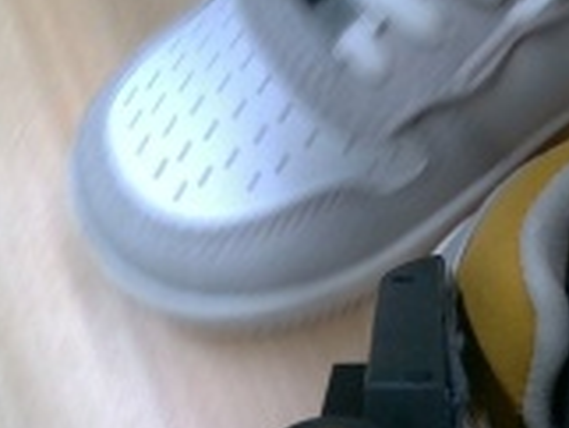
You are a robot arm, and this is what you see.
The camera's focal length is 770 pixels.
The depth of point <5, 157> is 0.193 m.
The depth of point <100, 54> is 0.201 m.
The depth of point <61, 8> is 0.208 m.
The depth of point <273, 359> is 0.161 m.
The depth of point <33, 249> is 0.182 m.
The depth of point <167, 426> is 0.160 m.
